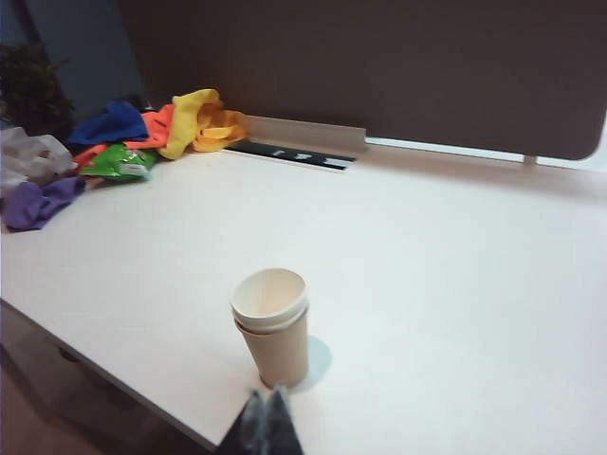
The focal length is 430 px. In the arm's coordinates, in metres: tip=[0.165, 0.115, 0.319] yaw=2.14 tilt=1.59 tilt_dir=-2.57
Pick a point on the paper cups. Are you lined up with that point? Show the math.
Paper cups: at (272, 325)
Spot straight below the gripper: below the picture
Offset right in the picture ≈ -0.052 m
Offset up in the picture ≈ 0.233 m
Picture right, in the arm's axes = (cos(yaw), sin(yaw)) = (cos(2.14), sin(2.14)) = (-0.539, 0.842)
Picture up, in the arm's axes = (-sin(yaw), cos(yaw)) = (-0.842, -0.539)
Move = offset right × picture right + offset up × picture up = -0.052 × (-0.539, 0.842) + 0.233 × (-0.842, -0.539) = (-0.168, -0.169) m
Target = tip + move = (0.165, 0.115) + (-0.168, -0.169) = (-0.003, -0.054) m
Length of the move = √((-0.168)² + (-0.169)²) = 0.238 m
Lined up (within 0.02 m)? 0.238 ≥ 0.02, so no
